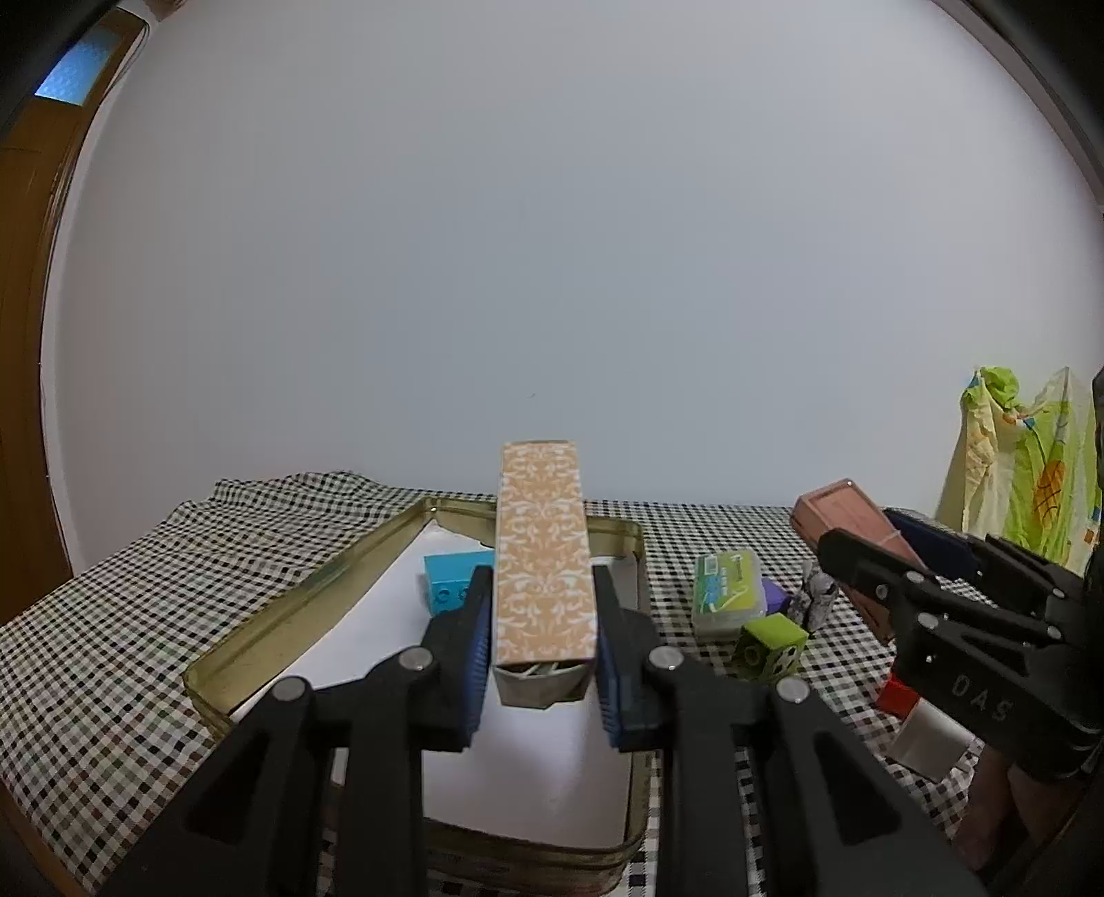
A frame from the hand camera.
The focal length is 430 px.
When adding a border on one side to centre the green cube near <769, 648>, which side gets the border, left or right?
=> right
Would you need to add to the green cube near <769, 648>'s x-coordinate to reach the centre's x?
=> no
Which side should I shove the shallow gold tin tray near <303, 607> from, right or left, so it slides out of the frame across the more distant side edge?
=> left
With col = 1 - int(2 * x / width), which index would the purple block near <776, 597> get, column 1 or column 0?
=> column 0
